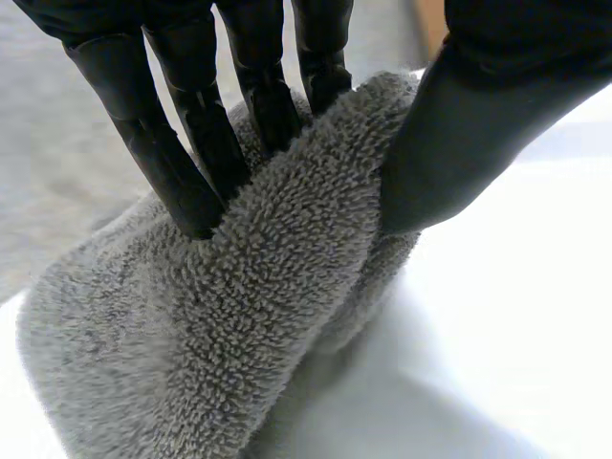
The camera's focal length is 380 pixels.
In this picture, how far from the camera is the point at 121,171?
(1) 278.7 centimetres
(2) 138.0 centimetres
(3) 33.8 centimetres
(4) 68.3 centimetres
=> 4
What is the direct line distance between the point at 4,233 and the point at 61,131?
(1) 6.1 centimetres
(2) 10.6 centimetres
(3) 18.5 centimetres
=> 3
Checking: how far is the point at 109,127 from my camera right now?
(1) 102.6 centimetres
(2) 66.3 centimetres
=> 2
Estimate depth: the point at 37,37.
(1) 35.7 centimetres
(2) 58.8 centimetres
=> 2
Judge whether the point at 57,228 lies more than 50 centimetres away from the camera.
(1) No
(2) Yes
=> 2
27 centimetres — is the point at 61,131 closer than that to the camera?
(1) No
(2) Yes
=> 1
